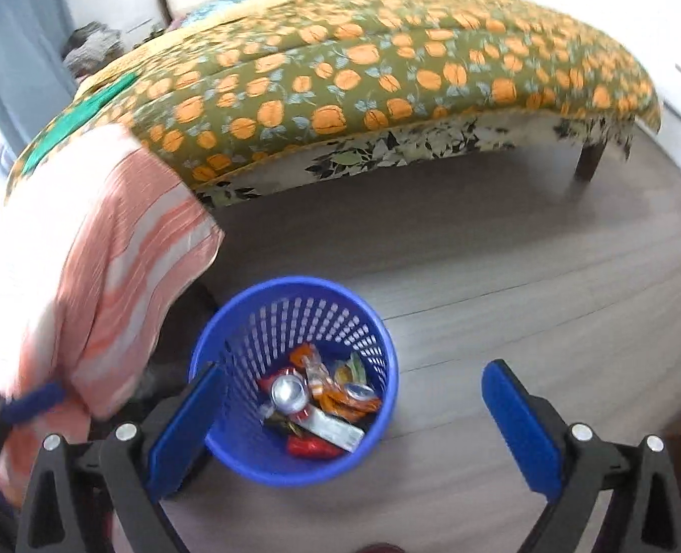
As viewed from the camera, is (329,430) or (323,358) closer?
(329,430)

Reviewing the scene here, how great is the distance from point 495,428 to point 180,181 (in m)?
0.700

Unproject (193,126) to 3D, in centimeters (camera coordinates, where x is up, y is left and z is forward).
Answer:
(24.5, 24.3, 42.2)

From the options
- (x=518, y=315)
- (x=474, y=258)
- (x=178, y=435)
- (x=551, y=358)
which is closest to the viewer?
(x=178, y=435)

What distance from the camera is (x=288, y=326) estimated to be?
0.477 m

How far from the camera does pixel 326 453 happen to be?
1.458 feet

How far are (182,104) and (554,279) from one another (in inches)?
33.08

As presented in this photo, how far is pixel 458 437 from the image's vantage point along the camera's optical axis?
47.4 cm

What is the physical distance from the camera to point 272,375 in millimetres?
511

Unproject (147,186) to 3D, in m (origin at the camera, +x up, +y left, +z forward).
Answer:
(0.123, 0.264, 0.350)

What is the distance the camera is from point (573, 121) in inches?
20.29

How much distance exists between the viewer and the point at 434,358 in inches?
22.08

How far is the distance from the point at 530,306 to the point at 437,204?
0.352 m

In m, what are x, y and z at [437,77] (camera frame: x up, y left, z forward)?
(0.312, -0.147, 0.392)

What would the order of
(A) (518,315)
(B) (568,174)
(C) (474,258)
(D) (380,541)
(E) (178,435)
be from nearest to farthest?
(E) (178,435)
(D) (380,541)
(A) (518,315)
(C) (474,258)
(B) (568,174)

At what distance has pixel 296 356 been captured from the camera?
0.515 m

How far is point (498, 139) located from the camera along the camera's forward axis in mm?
576

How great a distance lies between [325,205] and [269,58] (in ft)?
1.479

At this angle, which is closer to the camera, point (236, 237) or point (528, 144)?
point (528, 144)

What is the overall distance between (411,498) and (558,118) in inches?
33.64

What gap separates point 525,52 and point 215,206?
728mm

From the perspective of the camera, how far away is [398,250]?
2.311 ft

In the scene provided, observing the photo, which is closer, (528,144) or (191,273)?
(191,273)
